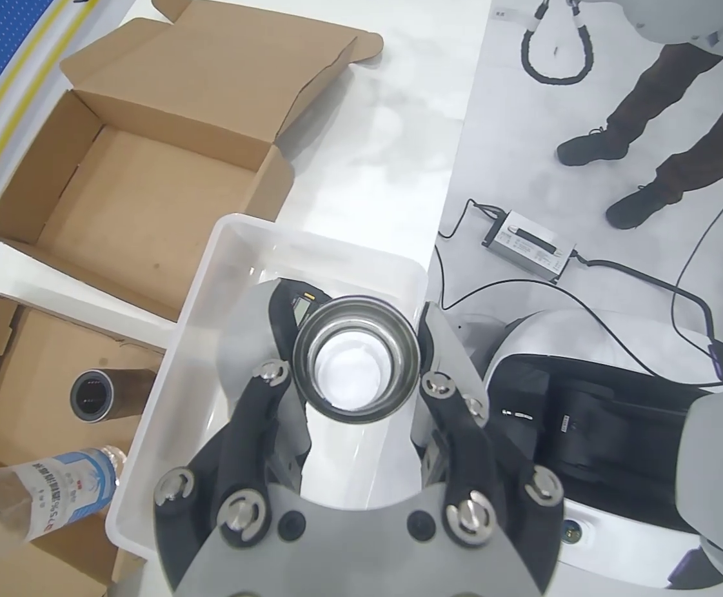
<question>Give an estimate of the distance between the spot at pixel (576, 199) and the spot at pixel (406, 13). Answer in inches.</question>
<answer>38.9in</answer>
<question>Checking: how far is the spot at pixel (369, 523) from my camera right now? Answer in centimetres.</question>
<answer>5.9cm</answer>
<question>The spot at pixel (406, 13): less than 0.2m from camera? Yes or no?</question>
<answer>No</answer>
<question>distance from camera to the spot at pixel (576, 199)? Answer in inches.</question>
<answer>44.3in</answer>
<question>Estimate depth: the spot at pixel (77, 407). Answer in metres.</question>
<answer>0.274m</answer>
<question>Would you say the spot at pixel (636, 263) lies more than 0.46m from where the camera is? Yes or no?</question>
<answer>Yes</answer>
